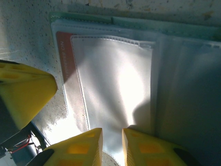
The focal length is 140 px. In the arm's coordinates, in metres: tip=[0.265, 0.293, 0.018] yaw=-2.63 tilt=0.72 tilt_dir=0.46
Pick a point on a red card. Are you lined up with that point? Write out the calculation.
Red card: at (64, 52)
Where the gripper would land if lowered straight down: (118, 130)
Gap right in the picture ≈ -0.054 m
Gap up in the picture ≈ 0.050 m
Picture right, in the arm's axes = (cos(yaw), sin(yaw)) = (cos(-2.63), sin(-2.63)) = (-0.872, -0.490)
Picture up, in the arm's axes = (-sin(yaw), cos(yaw)) = (0.490, -0.872)
Move = gap right · picture right + gap up · picture up = -0.054 · (-0.872, -0.490) + 0.050 · (0.490, -0.872) = (0.072, -0.017) m
Goal = tip + move = (0.265, 0.293) + (0.072, -0.017) = (0.337, 0.276) m
Length of the move = √(0.072² + (-0.017)²) = 0.074 m
Lined up (within 0.02 m)? 0.074 ≥ 0.02, so no
